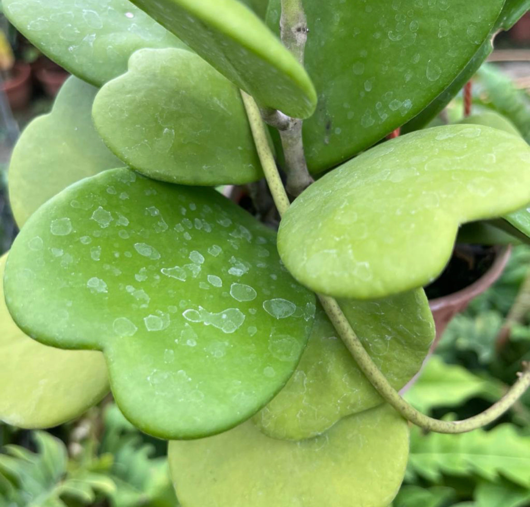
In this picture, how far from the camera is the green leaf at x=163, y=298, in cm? 16.8 cm or so.
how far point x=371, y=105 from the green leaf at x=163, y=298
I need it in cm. Roughly 6.8 cm.
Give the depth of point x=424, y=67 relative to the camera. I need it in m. That's 0.180 m.
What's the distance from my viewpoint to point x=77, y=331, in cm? Estimated at 16.3 cm.
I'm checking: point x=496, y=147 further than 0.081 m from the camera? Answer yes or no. yes
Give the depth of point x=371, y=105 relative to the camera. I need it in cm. Looks like 18.9 cm.
